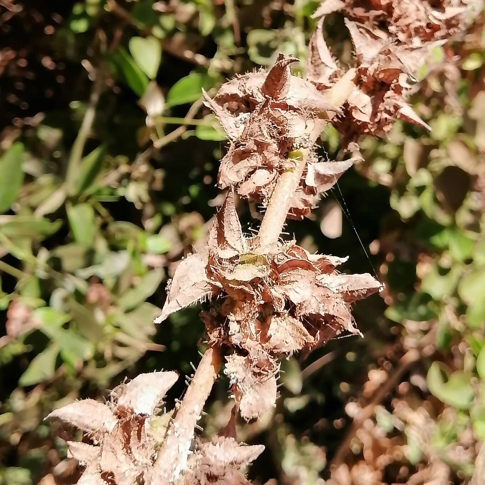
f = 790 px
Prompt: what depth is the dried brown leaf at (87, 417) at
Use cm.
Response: 10.4 cm.

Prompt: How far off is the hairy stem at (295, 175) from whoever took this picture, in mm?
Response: 112 mm.

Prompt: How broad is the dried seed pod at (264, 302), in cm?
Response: 2.5 cm.

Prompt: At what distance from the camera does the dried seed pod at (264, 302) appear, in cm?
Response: 10.4 cm.

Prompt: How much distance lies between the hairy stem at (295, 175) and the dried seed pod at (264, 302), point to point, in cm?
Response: 1.9 cm.

